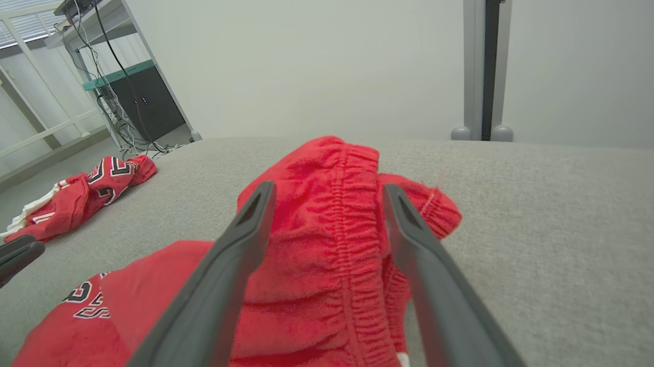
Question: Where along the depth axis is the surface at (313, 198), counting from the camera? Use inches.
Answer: Its depth is about 5.1 inches.

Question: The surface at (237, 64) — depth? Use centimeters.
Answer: I'd estimate 77.1 centimeters.

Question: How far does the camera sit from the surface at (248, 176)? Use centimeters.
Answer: That's 36.2 centimeters.

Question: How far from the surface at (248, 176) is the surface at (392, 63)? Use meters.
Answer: My estimate is 0.403 meters.

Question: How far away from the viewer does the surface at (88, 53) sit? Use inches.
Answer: Roughly 51.5 inches.

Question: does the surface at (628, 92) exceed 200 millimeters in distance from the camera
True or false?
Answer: True.

